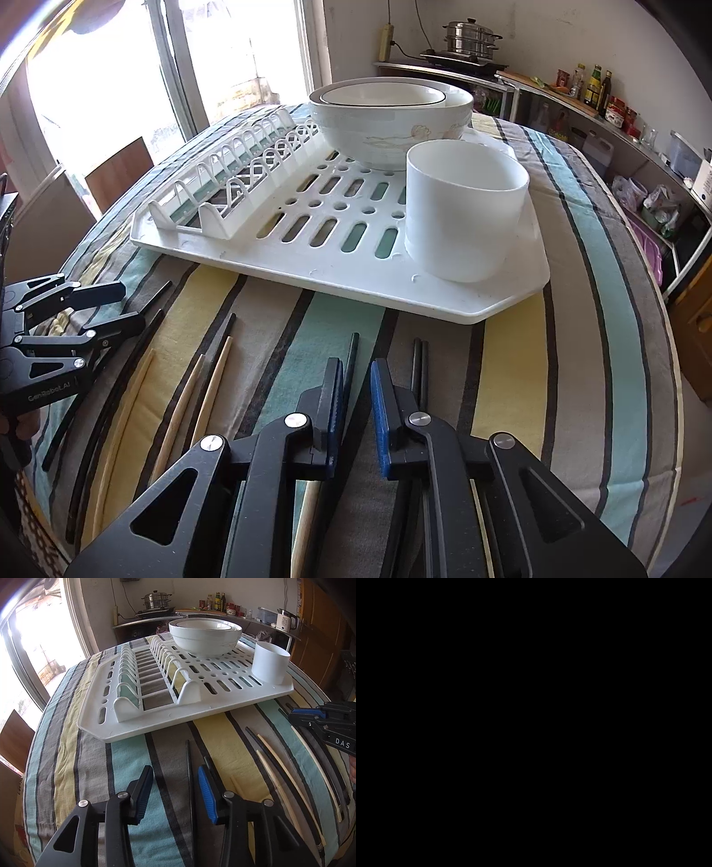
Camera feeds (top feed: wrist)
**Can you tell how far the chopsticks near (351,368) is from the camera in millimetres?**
137

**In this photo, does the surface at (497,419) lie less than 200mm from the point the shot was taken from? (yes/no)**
Yes

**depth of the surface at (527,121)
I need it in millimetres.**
922

